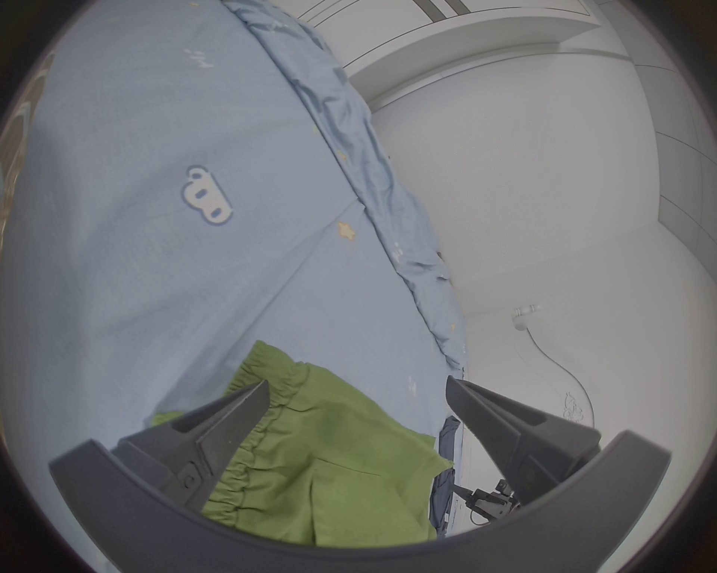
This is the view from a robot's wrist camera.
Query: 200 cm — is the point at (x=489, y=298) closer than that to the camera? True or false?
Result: True
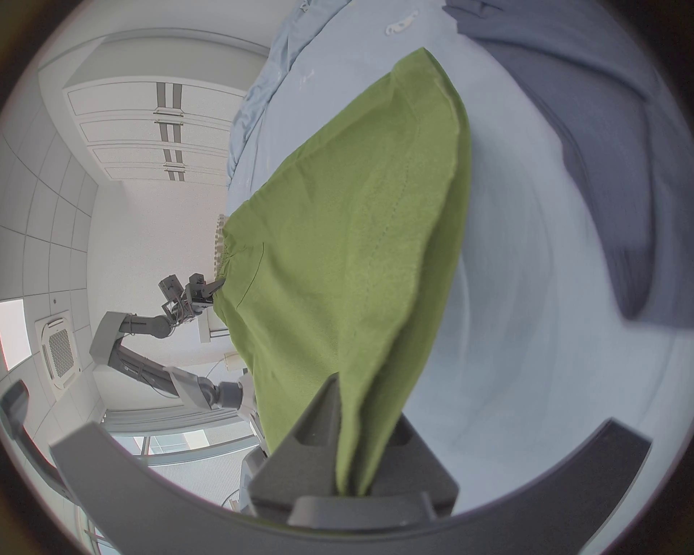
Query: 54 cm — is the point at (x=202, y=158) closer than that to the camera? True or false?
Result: False
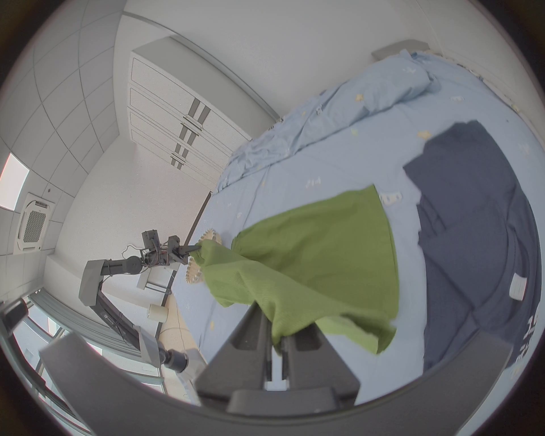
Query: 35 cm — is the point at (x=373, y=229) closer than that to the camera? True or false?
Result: True
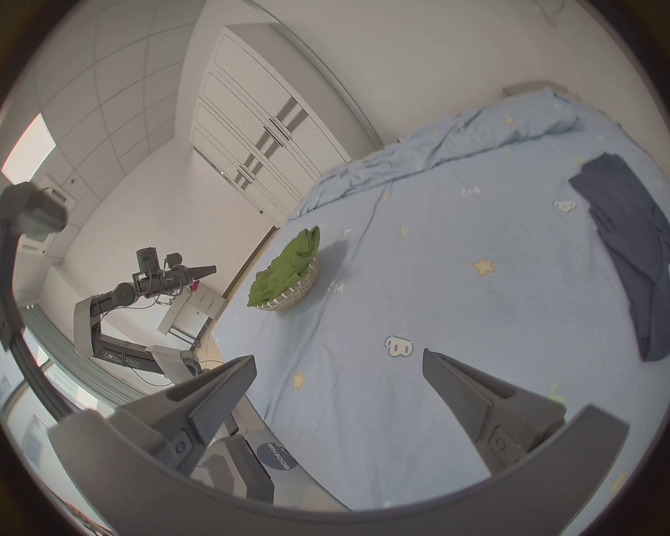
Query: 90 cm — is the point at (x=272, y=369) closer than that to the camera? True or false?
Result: True
